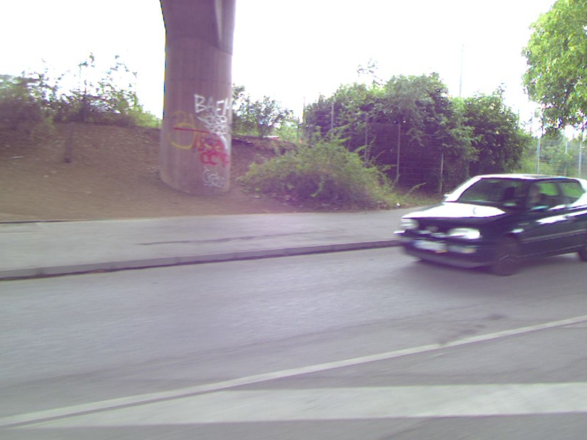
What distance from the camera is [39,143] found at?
1701cm

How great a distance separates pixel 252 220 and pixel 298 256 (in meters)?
3.20

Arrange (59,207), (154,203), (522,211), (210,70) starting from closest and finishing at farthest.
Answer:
(522,211)
(59,207)
(154,203)
(210,70)

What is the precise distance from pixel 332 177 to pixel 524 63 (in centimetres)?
2861

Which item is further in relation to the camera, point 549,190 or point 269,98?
point 269,98

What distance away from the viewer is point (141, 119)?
21170 millimetres

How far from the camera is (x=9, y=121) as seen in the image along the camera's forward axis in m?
17.6

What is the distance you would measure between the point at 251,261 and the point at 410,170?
14.4m

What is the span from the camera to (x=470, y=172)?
24707 mm

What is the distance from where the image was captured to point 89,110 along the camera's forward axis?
20624mm

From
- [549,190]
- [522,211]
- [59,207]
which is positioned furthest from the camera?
[59,207]

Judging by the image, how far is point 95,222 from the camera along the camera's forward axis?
456 inches

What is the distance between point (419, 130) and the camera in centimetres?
2206

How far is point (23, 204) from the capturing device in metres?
12.8

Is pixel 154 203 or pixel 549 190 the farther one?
pixel 154 203

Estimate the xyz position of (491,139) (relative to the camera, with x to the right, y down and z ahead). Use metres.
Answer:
(7.98, -3.11, 23.97)

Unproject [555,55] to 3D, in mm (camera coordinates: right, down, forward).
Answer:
(13573, -8231, 30559)

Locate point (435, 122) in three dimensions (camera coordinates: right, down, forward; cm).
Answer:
(540, -358, 2262)

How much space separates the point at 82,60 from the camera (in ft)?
63.7

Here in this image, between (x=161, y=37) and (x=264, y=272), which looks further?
(x=161, y=37)

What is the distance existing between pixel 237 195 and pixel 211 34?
4.26 metres

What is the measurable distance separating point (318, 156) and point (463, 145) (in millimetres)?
7000

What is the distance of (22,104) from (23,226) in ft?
25.7
